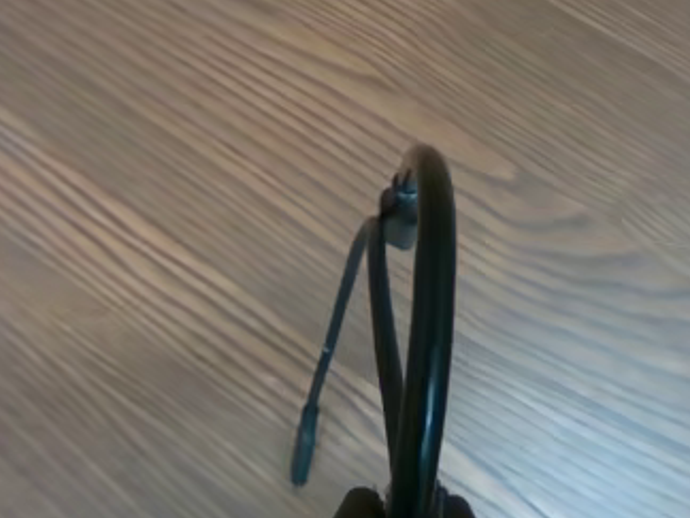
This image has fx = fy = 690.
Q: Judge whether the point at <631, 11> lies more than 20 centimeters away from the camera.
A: yes
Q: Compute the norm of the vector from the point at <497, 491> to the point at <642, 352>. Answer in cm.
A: 8.9 centimeters
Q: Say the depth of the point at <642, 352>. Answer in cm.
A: 29.5 centimeters
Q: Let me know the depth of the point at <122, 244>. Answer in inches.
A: 13.0 inches
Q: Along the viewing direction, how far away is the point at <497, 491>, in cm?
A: 28.3 centimeters
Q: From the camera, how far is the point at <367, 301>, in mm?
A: 312 millimeters
